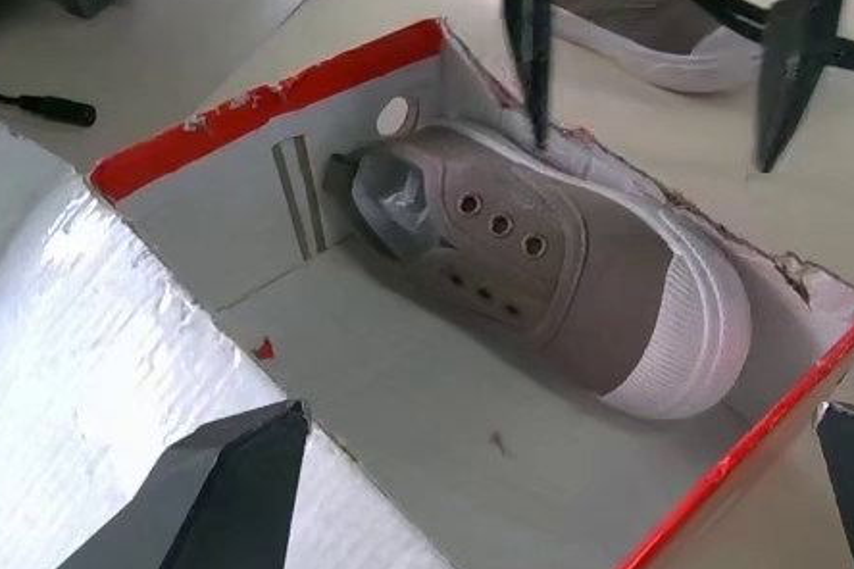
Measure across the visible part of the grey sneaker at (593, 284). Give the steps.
Actual span ≈ 15.4 cm
Opposite edges: (354, 156), (741, 363)
Span in pixels = √((741 − 354)² + (363 − 156)²) = 439 px
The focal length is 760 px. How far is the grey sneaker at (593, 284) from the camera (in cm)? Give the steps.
Depth = focal length × actual span ÷ span in pixels = 760 × 15.4 ÷ 439 = 26.7 cm
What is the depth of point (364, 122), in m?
0.289
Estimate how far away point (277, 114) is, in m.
0.262
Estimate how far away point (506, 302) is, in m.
0.262
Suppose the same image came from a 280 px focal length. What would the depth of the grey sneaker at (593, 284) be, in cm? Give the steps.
Depth = focal length × actual span ÷ span in pixels = 280 × 15.4 ÷ 439 = 9.8 cm
